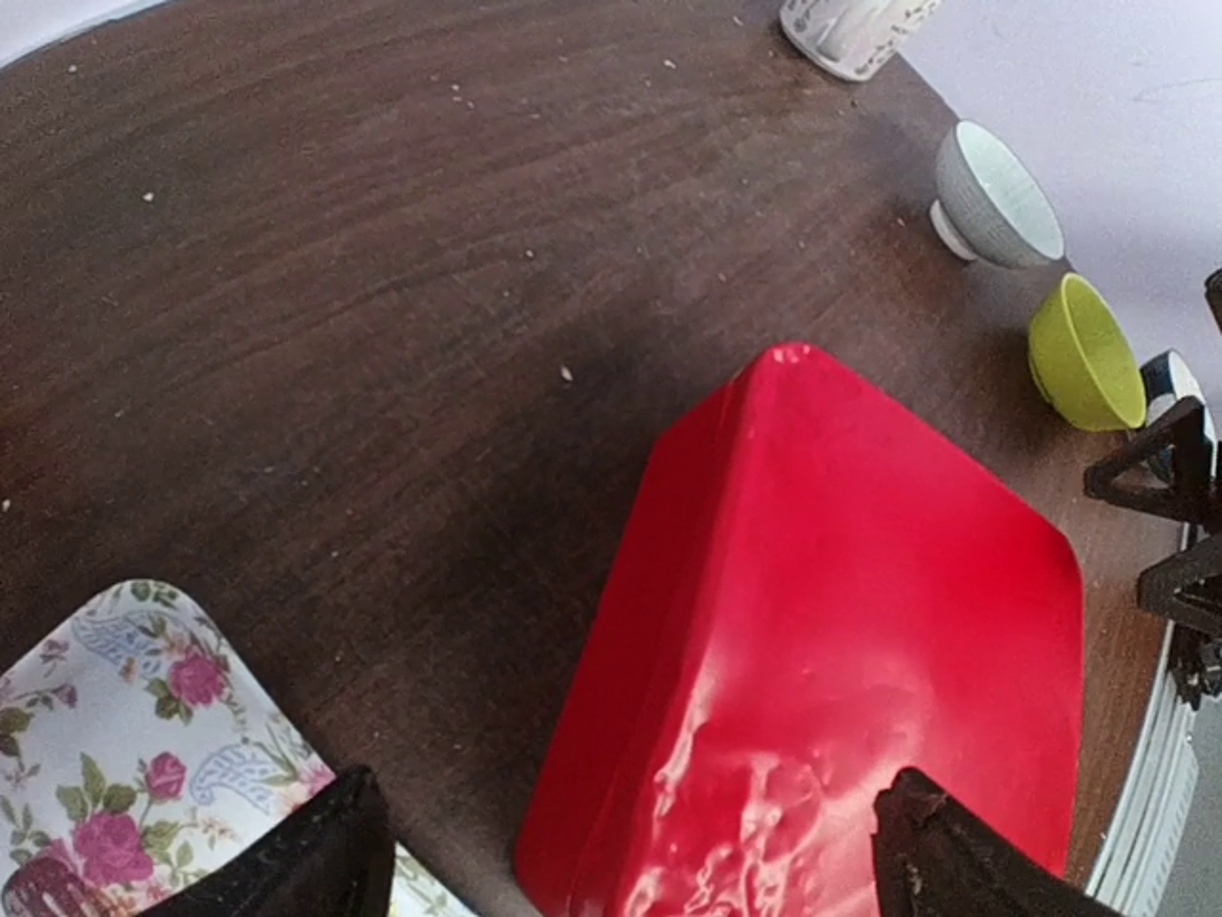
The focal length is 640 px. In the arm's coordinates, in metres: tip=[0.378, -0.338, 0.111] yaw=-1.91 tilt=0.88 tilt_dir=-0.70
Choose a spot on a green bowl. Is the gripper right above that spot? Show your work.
Green bowl: pixel (1083, 367)
Spot straight below the gripper: (506, 766)
Error right in the image ≈ 0.318 m
Error up in the image ≈ 0.196 m
Image right, in the arm's axes = (cos(yaw), sin(yaw)) = (cos(-1.91), sin(-1.91)) = (-0.333, -0.943)
Image up, in the arm's axes = (-sin(yaw), cos(yaw)) = (0.943, -0.333)
Move = error right * image right + error up * image up = 0.318 * (-0.333, -0.943) + 0.196 * (0.943, -0.333) = (0.079, -0.365) m
Goal = tip + move = (0.378, -0.338) + (0.079, -0.365) = (0.457, -0.703) m
Length of the move = sqrt(0.079^2 + (-0.365)^2) = 0.373 m
Lined up (within 0.02 m)? 0.373 >= 0.02, so no
